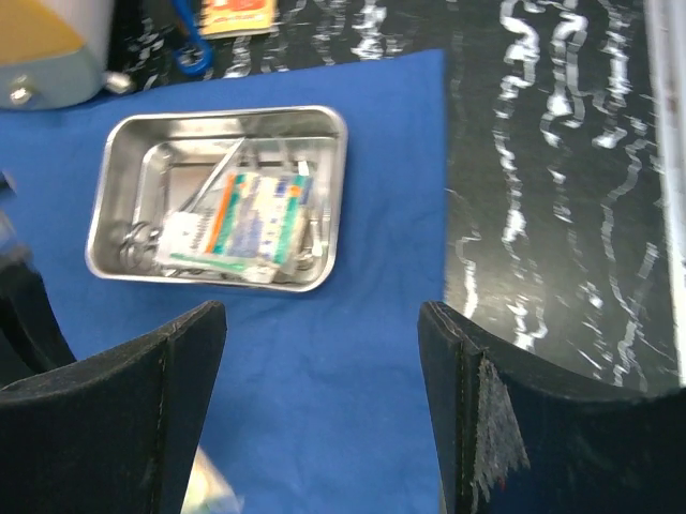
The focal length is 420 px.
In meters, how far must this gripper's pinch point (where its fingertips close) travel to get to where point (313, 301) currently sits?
0.220

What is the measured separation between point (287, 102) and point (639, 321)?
35.6 cm

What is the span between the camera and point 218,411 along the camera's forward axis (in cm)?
37.2

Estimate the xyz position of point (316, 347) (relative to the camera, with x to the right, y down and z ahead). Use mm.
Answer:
(-23, 74, 360)

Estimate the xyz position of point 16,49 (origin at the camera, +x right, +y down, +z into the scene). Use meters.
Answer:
(-0.293, -0.189, 0.374)

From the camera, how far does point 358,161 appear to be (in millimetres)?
382

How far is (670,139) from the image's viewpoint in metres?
0.327

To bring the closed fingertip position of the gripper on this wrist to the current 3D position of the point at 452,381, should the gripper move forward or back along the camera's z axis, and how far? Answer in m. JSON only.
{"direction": "back", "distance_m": 0.043}

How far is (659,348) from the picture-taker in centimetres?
30.5

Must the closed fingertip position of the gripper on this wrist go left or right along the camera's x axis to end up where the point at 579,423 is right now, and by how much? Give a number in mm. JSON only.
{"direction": "right", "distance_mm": 38}

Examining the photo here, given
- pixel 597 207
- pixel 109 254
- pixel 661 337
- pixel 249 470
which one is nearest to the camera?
pixel 661 337

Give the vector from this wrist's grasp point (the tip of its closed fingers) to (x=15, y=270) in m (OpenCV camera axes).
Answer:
(-0.163, -0.012, 0.068)

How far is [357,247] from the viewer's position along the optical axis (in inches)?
14.45

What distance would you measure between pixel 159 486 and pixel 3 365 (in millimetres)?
179

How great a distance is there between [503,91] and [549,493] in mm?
369

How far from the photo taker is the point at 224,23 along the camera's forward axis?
0.441 metres

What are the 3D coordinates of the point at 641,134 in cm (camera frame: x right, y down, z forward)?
(23.8, -10.1, 33.3)

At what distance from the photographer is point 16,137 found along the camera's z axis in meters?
0.492

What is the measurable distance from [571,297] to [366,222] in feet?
0.574

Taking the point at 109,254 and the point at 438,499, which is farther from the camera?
the point at 109,254

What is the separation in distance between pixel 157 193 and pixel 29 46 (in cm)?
16.0

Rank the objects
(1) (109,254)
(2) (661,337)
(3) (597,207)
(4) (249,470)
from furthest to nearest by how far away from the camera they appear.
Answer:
(1) (109,254), (4) (249,470), (3) (597,207), (2) (661,337)

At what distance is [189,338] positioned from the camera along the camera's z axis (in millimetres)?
111

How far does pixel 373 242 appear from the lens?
36.4cm

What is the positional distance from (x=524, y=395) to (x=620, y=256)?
31.5cm

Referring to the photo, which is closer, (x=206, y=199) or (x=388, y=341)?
(x=388, y=341)

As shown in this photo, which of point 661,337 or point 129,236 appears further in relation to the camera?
point 129,236
